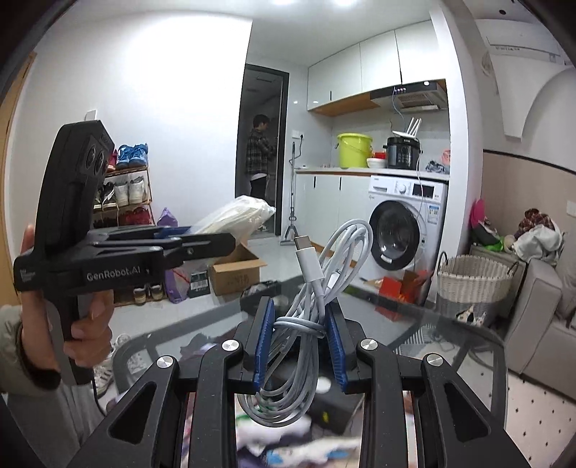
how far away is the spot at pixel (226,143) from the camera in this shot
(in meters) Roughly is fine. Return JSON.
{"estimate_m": 1.46}

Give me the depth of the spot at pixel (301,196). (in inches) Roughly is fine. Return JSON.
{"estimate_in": 97}

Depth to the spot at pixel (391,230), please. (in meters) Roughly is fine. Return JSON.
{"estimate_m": 1.51}

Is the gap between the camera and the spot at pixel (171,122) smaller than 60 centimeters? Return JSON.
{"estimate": false}

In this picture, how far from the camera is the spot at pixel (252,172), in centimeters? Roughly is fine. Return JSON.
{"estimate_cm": 282}

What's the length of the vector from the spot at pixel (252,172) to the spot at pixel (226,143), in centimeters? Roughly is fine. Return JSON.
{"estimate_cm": 138}

